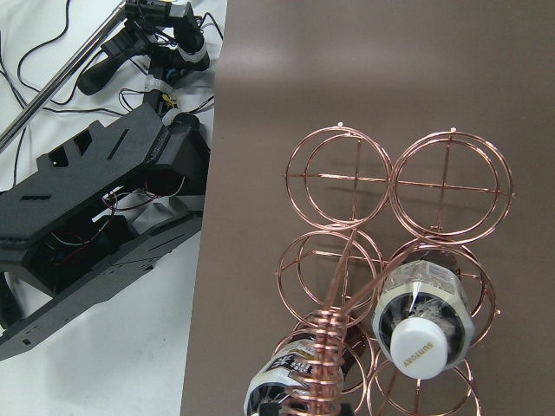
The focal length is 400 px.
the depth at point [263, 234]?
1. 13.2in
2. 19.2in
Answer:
2
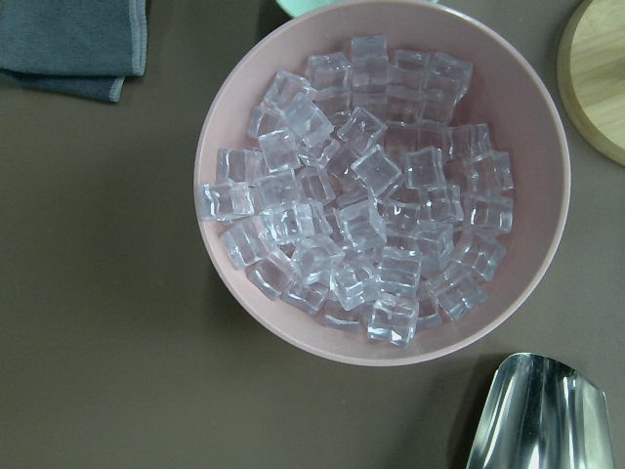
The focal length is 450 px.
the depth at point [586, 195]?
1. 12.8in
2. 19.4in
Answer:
1
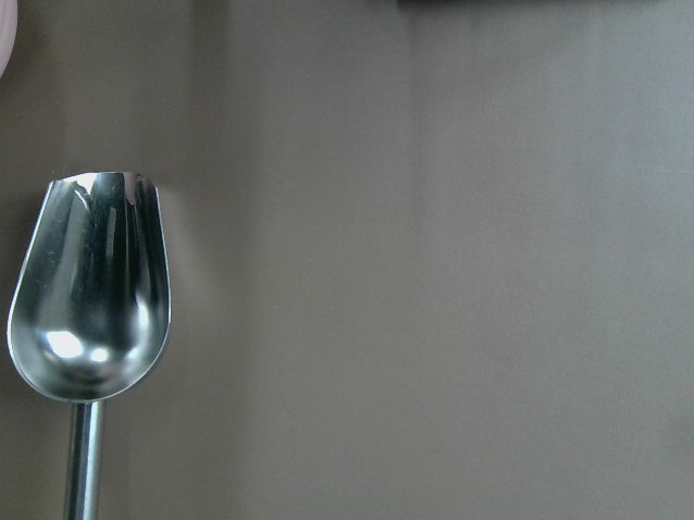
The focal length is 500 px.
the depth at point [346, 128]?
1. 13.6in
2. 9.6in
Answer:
1
